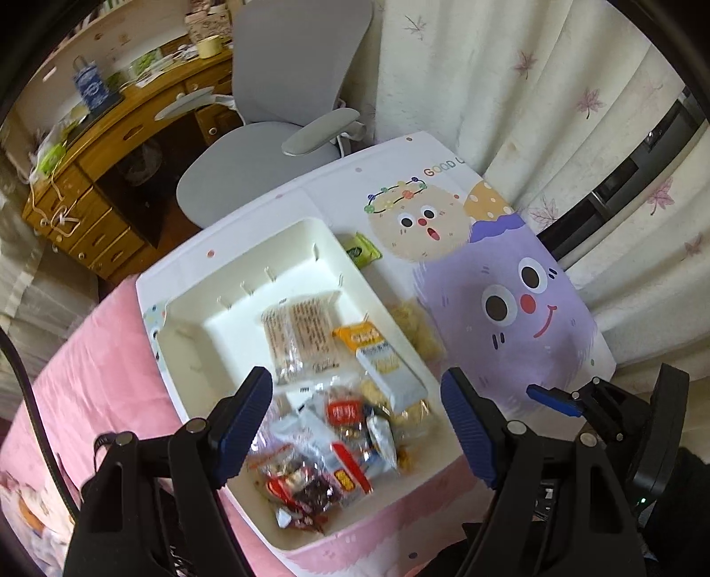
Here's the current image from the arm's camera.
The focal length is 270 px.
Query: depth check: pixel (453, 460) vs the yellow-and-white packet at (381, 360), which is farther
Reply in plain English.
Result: Between pixel (453, 460) and the yellow-and-white packet at (381, 360), the object deeper in the scene is the yellow-and-white packet at (381, 360).
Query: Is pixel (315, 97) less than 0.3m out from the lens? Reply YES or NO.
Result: NO
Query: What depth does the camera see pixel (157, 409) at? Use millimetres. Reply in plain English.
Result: Seen from the camera, pixel (157, 409) lies at a depth of 418mm.
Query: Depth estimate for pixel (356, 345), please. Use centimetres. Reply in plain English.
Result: Along the camera's viewing axis, pixel (356, 345) is 30.2cm out.
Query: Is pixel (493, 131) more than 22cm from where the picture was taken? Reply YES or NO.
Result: YES
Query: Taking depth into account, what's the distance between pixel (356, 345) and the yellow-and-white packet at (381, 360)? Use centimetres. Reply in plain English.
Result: From pixel (356, 345) to the yellow-and-white packet at (381, 360) it is 3.3cm.
